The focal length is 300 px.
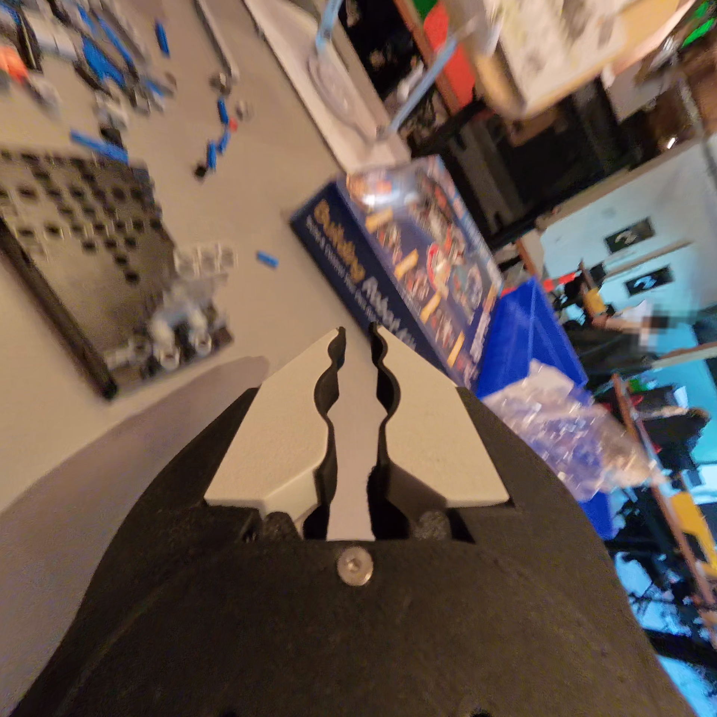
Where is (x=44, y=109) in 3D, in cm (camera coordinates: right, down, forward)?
(-16.1, -12.7, 15.4)

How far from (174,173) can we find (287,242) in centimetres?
8.5

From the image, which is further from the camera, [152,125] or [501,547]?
[152,125]

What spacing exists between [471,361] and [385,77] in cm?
209.2

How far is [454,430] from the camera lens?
0.261 feet

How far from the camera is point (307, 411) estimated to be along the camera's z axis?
85 millimetres

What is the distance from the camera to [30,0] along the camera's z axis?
0.160 m

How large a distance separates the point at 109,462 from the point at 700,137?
728.5cm

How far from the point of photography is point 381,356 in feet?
0.394

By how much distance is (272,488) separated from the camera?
6.5 centimetres

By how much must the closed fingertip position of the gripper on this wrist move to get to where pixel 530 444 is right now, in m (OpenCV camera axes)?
(0.197, 0.113, 0.192)

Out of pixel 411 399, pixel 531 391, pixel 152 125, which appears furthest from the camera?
pixel 531 391

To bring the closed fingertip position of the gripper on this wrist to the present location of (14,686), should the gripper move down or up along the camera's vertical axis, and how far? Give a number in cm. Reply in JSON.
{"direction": "down", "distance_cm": 12.2}

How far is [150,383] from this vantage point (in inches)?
5.95

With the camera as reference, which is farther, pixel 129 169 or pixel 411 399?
pixel 129 169

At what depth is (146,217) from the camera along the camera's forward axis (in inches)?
5.93

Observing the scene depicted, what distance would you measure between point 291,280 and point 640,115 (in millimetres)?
7548

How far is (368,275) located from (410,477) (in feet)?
0.670

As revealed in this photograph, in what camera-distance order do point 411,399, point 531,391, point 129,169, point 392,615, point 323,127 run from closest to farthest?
point 392,615, point 411,399, point 129,169, point 323,127, point 531,391

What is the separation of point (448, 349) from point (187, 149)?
0.249m

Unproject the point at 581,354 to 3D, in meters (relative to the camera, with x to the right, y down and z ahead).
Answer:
(2.274, -0.040, 3.070)

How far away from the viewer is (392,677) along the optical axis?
0.127ft

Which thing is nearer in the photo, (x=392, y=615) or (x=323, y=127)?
(x=392, y=615)

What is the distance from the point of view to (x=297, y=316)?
0.767 feet

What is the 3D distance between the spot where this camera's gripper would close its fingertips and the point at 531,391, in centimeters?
31.7

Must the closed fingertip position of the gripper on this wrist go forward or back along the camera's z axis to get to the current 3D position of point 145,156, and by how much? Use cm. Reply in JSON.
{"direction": "forward", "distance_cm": 3.3}

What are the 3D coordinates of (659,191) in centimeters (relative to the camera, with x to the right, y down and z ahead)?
(482.8, -268.5, 482.2)
